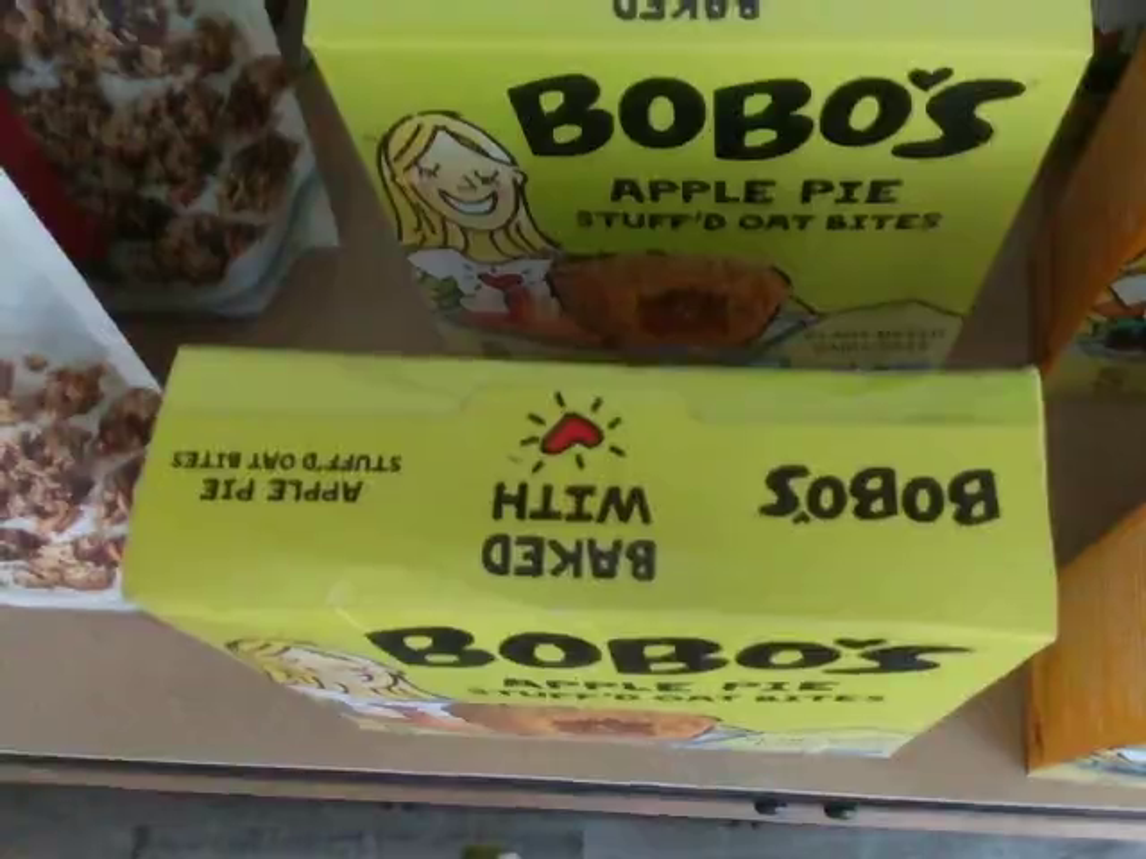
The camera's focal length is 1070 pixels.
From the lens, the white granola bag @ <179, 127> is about 12 inches away.
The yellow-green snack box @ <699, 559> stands 6 inches high.
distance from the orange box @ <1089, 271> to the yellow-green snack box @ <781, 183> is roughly 4 inches
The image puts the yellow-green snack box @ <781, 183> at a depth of 10 inches.
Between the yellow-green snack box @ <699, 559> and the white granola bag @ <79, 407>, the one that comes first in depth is the yellow-green snack box.
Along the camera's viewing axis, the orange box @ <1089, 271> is 12 inches out.
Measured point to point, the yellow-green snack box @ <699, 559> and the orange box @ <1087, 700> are 5 inches apart.
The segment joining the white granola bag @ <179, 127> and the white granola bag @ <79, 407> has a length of 4 inches.
